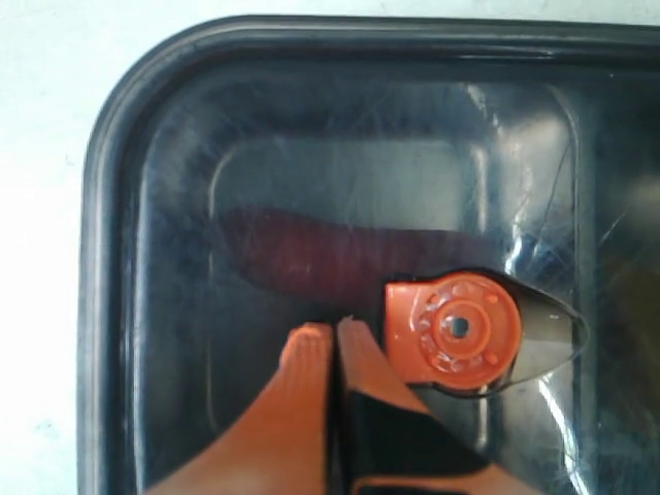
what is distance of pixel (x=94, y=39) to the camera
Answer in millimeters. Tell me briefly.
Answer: From the lens, pixel (x=94, y=39) is about 171 mm away.
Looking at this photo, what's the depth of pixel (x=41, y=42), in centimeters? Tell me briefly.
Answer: Pixel (x=41, y=42) appears at a camera distance of 17.0 cm.
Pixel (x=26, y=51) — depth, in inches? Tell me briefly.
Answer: From the viewpoint of this photo, pixel (x=26, y=51) is 6.7 in away.
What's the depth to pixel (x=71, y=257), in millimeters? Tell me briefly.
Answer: Measured from the camera, pixel (x=71, y=257) is 171 mm away.
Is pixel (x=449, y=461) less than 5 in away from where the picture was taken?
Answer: Yes
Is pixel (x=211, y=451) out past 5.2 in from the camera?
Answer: No
